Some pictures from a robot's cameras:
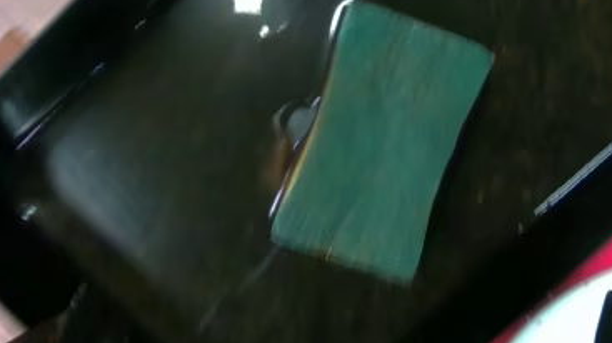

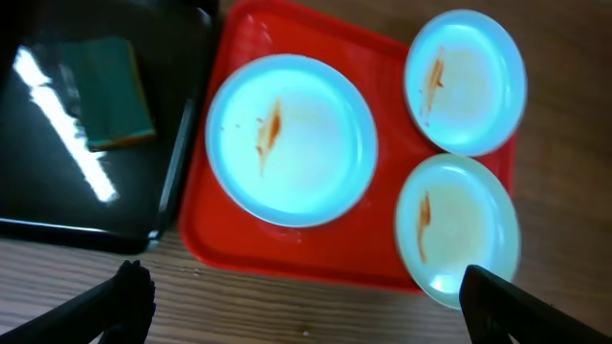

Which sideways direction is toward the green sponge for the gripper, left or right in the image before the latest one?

right

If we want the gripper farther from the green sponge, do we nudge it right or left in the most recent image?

right

